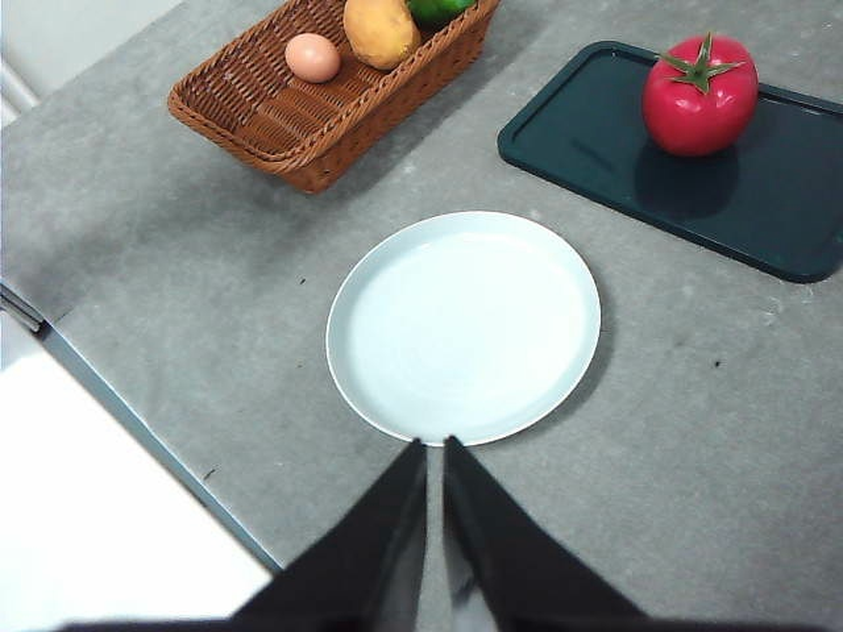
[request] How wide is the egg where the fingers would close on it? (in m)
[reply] Approx. 0.051 m
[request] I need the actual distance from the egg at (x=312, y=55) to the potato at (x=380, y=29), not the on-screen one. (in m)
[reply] Approx. 0.076 m
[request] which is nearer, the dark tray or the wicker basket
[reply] The dark tray
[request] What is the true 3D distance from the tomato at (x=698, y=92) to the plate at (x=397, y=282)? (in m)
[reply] Approx. 0.242 m
